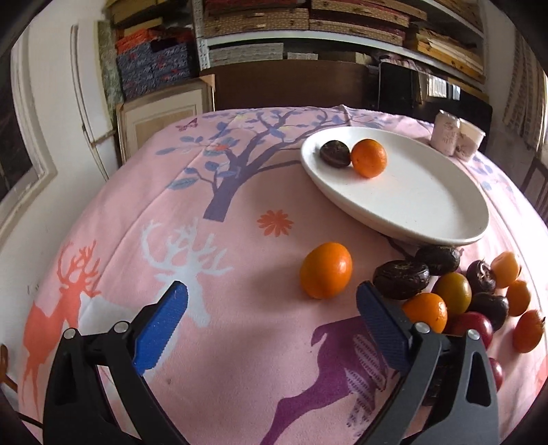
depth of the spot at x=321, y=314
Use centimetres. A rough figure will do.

I'd say 13 centimetres.

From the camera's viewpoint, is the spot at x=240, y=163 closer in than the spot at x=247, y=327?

No

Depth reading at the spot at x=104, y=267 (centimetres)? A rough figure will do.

It's 16 centimetres away.

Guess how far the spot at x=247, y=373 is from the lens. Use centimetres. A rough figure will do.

About 11 centimetres.

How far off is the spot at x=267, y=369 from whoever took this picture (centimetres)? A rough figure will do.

It's roughly 11 centimetres from the lens.

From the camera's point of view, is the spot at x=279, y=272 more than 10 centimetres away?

Yes

